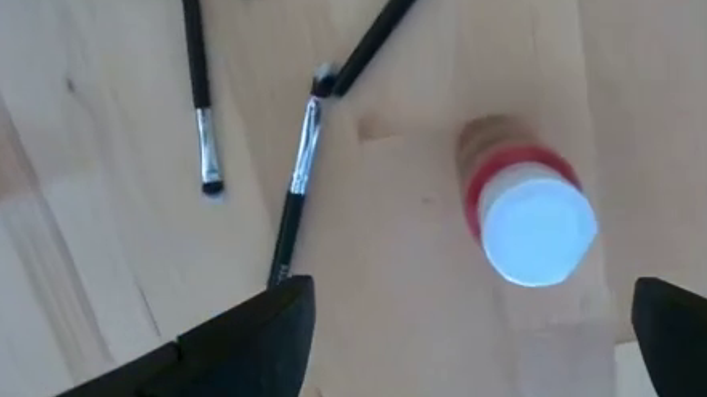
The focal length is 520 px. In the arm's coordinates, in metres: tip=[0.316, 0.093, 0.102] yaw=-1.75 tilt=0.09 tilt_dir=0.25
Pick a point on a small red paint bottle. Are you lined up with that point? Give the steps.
Small red paint bottle: pixel (533, 224)
Where the gripper would land: (477, 270)
Gap right in the image ~ 0.012 m
Gap up in the image ~ 0.011 m
Image right, in the arm's axes = (cos(yaw), sin(yaw)) = (cos(-1.75), sin(-1.75)) = (-0.178, -0.984)
Image up, in the arm's axes = (-sin(yaw), cos(yaw)) = (0.984, -0.178)
Move = gap right * image right + gap up * image up = 0.012 * (-0.178, -0.984) + 0.011 * (0.984, -0.178) = (0.009, -0.014) m
New position = tip + move = (0.316, 0.093) + (0.009, -0.014) = (0.325, 0.079) m
Distance to move = sqrt(0.009**2 + (-0.014)**2) = 0.017 m
Lined up (within 0.02 m)? 0.017 < 0.02, so yes
